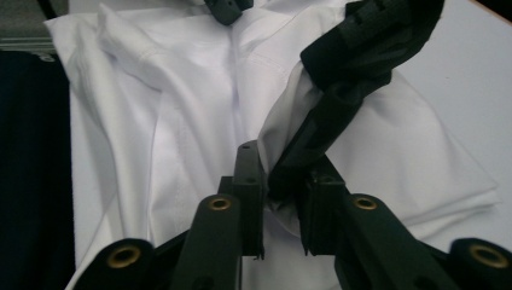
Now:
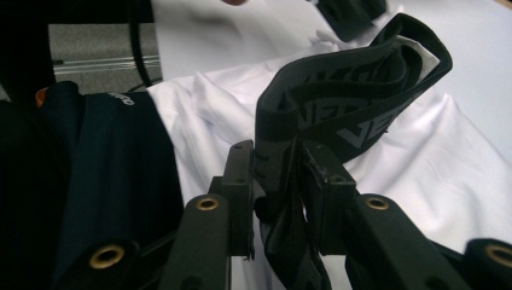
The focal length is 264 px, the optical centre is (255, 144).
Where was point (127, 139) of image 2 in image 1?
[39, 94]
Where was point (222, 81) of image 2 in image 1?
[137, 20]
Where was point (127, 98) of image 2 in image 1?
[46, 55]
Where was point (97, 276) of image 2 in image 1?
on the gripper
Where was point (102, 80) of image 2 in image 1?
hidden
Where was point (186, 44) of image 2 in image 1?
out of view
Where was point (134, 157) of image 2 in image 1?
[46, 112]
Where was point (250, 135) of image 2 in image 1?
[158, 70]
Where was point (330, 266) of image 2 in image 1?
hidden
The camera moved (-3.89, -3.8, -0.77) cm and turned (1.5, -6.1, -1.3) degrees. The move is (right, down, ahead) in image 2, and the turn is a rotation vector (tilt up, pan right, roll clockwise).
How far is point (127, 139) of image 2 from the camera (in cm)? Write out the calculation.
Same point in image 1: (39, 94)
Lens distortion: small
Without the rotation = (39, 94) rotated by (-1.5, 6.1, 1.3) degrees = (84, 100)
Parallax in x = 84 - 127 = -43 px
Pixels from centre = 84 - 255 = -171 px
Depth = (focal length × move right - pixels from centre × move ahead) / parallax = (264 × (-3.89) - (-171) × (-0.77)) / (-43) = (-1026.96 - 131.67) / (-43) = -1158.63 / (-43) = 26.9 cm
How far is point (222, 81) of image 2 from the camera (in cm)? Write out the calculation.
Same point in image 1: (137, 20)
Lens distortion: small
Without the rotation = (137, 20) rotated by (-1.5, 6.1, 1.3) degrees = (173, 31)
Parallax in y = 31 - 81 = -50 px
Pixels from centre = 31 - 144 = -113 px
Depth = (focal length × move down - pixels from centre × move ahead) / parallax = (264 × (-3.8) - (-113) × (-0.77)) / (-50) = (-1003.2 - 87.01) / (-50) = -1090.21 / (-50) = 21.8 cm
